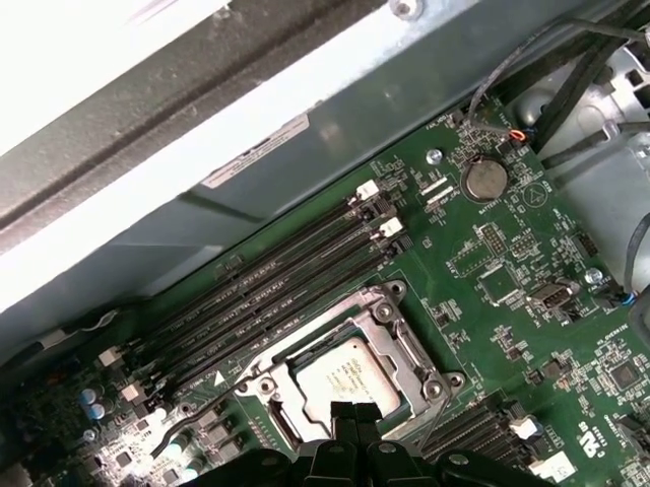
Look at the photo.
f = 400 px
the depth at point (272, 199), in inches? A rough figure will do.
I'd say 6 inches.
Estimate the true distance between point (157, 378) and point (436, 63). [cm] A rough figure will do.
It comes to 19 centimetres.
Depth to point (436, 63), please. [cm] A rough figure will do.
12 centimetres, roughly.
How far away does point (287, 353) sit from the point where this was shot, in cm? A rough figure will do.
It's roughly 20 centimetres from the lens.
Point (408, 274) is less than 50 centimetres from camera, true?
Yep.
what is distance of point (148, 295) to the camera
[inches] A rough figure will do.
8 inches from the camera.
